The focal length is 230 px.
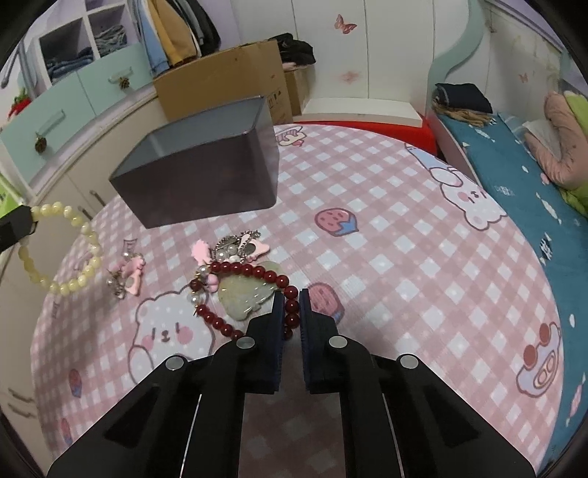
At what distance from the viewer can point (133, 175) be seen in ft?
0.486

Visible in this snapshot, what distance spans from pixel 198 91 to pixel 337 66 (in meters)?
0.879

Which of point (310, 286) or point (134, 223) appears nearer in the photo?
point (310, 286)

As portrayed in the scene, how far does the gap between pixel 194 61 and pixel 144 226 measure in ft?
2.451

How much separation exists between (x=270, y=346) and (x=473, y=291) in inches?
5.17

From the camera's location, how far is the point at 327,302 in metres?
0.129

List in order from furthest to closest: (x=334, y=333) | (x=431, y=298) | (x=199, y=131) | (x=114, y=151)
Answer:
1. (x=114, y=151)
2. (x=199, y=131)
3. (x=431, y=298)
4. (x=334, y=333)

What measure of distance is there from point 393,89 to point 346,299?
4.824ft

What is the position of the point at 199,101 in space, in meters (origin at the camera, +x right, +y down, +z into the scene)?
(-0.339, -0.539, 0.684)

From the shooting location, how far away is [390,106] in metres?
1.029

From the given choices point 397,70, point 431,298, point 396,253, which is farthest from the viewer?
point 397,70

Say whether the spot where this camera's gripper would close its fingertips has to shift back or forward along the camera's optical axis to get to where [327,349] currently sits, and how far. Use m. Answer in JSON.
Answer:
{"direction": "back", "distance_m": 0.055}

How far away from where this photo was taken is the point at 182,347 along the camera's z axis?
124mm

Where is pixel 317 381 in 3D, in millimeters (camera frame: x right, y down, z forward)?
(9, 43, 63)

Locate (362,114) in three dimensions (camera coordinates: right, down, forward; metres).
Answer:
(0.369, -0.669, 0.985)

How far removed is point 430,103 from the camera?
3.207ft

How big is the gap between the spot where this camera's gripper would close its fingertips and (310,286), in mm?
18

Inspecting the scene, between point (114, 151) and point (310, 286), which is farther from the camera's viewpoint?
point (114, 151)

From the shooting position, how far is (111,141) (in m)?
0.558

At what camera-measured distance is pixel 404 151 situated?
0.208 metres

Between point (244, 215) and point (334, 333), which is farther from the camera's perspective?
point (244, 215)

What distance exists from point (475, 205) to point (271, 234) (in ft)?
0.592

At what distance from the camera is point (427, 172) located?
183 millimetres

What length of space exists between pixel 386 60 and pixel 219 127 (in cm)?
133.0

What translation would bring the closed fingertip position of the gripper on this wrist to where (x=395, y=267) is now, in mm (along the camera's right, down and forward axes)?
(66, -22, 5)

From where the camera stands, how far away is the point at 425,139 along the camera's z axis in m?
0.932

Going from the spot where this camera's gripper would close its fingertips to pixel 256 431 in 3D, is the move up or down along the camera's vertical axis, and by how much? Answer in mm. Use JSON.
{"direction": "down", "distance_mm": 62}
